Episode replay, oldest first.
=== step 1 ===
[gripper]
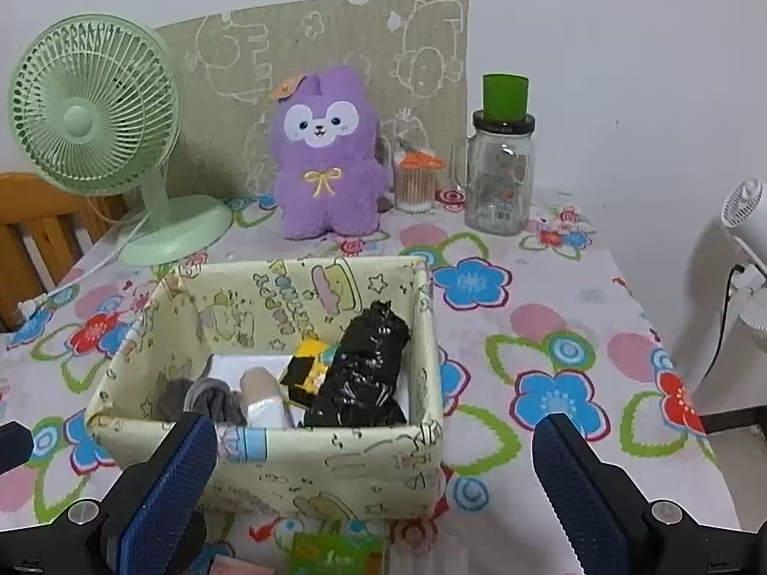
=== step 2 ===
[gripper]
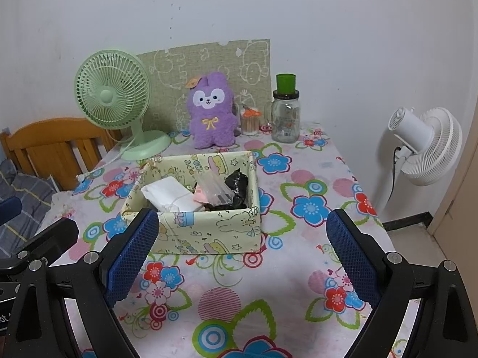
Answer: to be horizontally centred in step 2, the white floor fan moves left.
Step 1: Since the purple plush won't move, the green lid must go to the left in the image to meet it.
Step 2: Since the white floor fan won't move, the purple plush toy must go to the right in the image to meet it.
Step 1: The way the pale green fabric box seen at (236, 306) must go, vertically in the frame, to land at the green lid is up.
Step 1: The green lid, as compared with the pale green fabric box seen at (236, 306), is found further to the right in the image.
